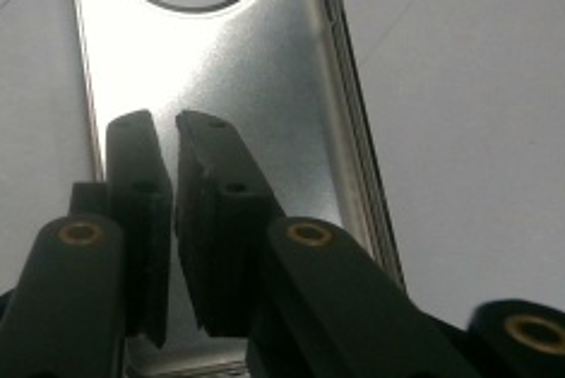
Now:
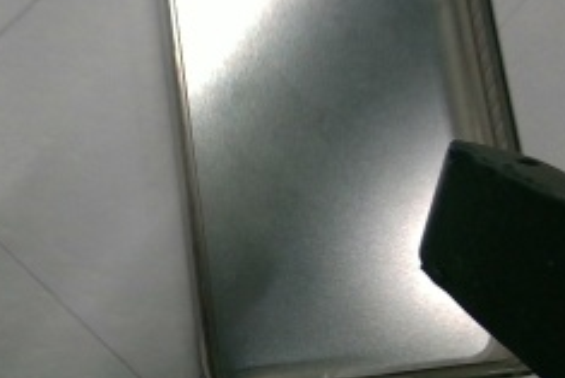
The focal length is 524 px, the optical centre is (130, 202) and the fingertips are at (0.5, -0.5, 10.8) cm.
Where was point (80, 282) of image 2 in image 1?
[6, 285]
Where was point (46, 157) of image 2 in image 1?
out of view
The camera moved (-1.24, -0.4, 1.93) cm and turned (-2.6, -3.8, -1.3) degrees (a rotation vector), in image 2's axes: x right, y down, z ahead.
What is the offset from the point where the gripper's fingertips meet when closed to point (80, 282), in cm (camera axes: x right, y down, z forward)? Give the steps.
Same point in image 1: (6, 285)
Lens distortion: small
Corrected for the turn = (6, 285) rotated by (2.6, 3.8, 1.3) degrees = (41, 257)
Parallax in x = 41 - 80 = -39 px
Pixels from centre = 41 - 130 = -89 px
Depth = (focal length × move right - pixels from centre × move ahead) / parallax = (524 × (-1.24) - (-89) × 1.93) / (-39) = (-649.76 - (-171.77)) / (-39) = -477.99 / (-39) = 12.3 cm
Right of the camera = (x - centre x) × depth / focal length = (80 - 130) × 12.3 / 524 = -1.2 cm
Down from the camera = (y - centre y) × depth / focal length = (282 - 202) × 12.3 / 524 = 1.9 cm
Offset = (right, down, depth) - fingertips = (-1.2, 1.9, 12.3) - (0.5, -0.5, 10.8) = (-1.7, 2.4, 1.5) cm
Between the fingers? no
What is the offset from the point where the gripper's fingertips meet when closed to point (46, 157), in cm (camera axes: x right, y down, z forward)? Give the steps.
Same point in image 1: out of view, so can't triangulate
Estimated depth ≈ 12.8 cm
Right of the camera = (x - centre x) × depth / focal length = (46 - 130) × 12.8 / 524 = -2.1 cm
Down from the camera = (y - centre y) × depth / focal length = (157 - 202) × 12.8 / 524 = -1.1 cm
Offset = (right, down, depth) - fingertips = (-2.1, -1.1, 12.8) - (0.5, -0.5, 10.8) = (-2.6, -0.6, 2.0) cm
Between the fingers? no
